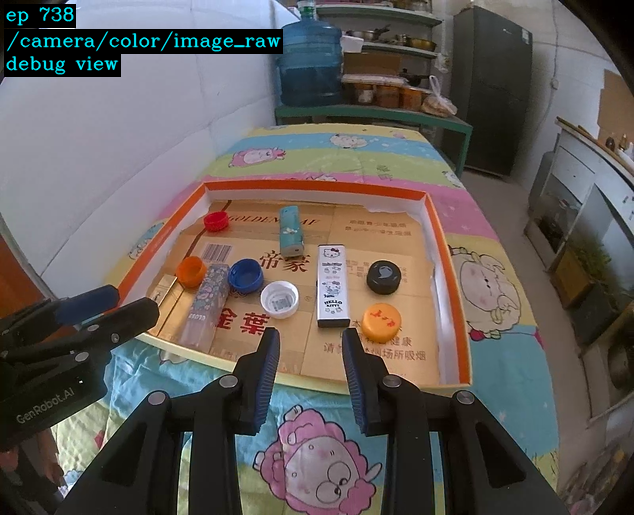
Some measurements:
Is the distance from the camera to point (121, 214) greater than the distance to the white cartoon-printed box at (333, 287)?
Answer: yes
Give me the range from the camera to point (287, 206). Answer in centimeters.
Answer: Depth: 27.9 cm.
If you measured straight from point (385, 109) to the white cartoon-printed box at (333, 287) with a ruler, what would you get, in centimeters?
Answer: I'd say 91.1 cm.
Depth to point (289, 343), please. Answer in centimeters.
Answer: Point (289, 343) sits about 17.8 cm away.
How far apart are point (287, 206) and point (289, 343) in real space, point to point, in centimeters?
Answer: ~16.4 cm
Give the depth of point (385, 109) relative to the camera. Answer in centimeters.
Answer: Around 77.6 cm.
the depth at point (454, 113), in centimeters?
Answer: About 72.9 cm from the camera.
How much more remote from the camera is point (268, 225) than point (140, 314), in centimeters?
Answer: Approximately 16.2 cm.
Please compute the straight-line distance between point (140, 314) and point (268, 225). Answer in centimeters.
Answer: My estimate is 18.6 cm.
